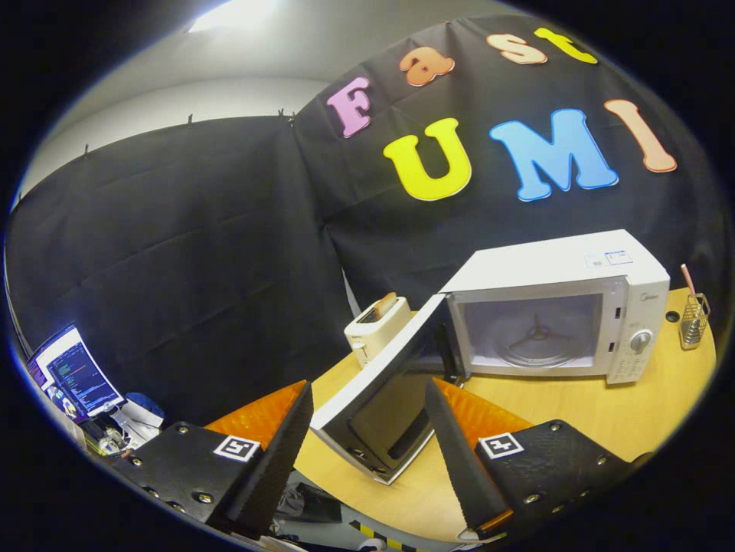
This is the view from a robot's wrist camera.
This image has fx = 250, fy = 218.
how much behind the white toaster near (377,326) is the point at (442,242)
A rough figure will do.
roughly 27 cm
Which is nearer in depth, the white microwave near (559,307) or the microwave door near (379,398)?
the microwave door
What's the z-distance of the point at (435,281) from the camera? A rough figure will do.
roughly 98 cm
depth of the point at (389,234)
A rough figure will do.
roughly 104 cm
Distance of the white microwave near (559,307) relative to the white toaster near (377,326)? A rough figure will do.
roughly 45 cm
Determine whether the point at (351,169) is positioned at a distance of less than 70 cm from the camera.
no
